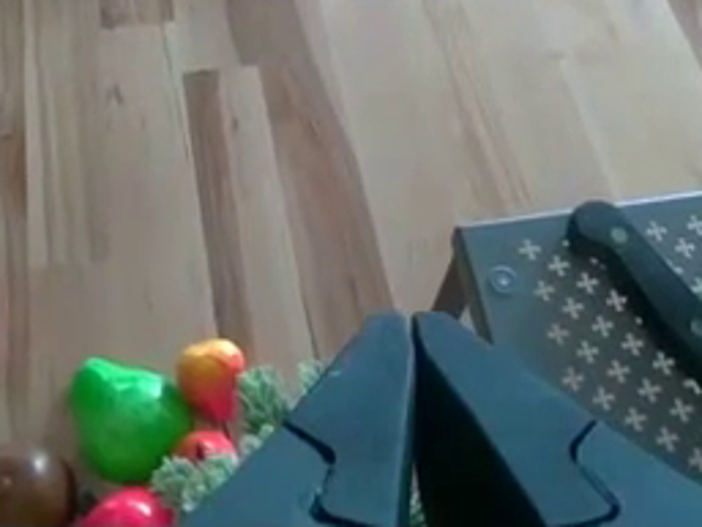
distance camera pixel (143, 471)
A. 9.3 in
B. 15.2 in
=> B
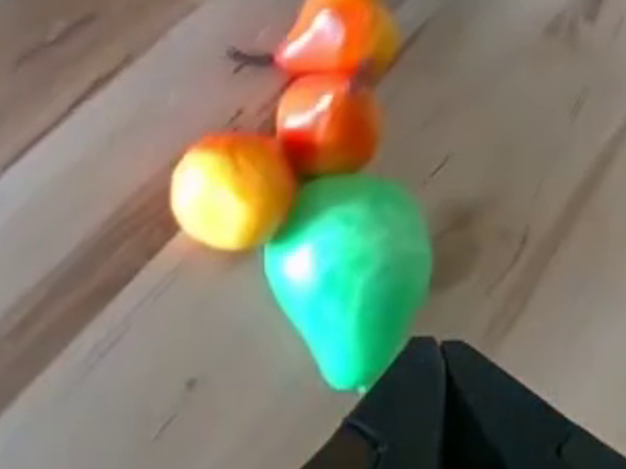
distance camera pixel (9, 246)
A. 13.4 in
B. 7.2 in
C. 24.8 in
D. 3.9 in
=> B
